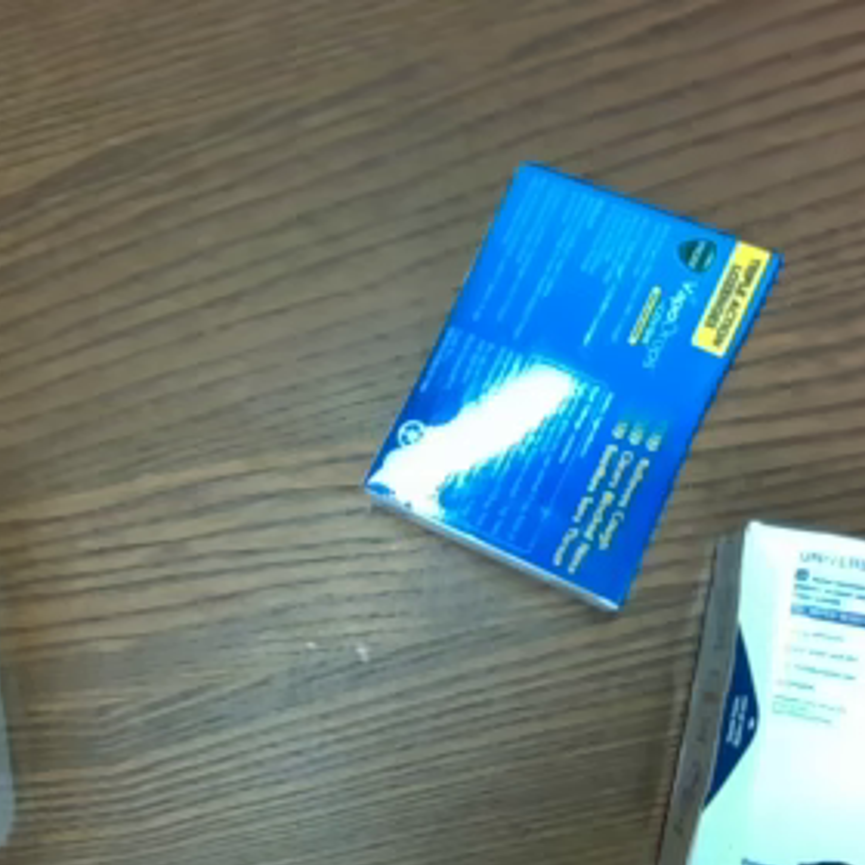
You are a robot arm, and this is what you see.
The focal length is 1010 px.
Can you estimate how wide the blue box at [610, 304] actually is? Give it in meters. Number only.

0.078

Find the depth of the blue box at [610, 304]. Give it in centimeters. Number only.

29.1

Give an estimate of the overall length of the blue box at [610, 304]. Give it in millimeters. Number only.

113

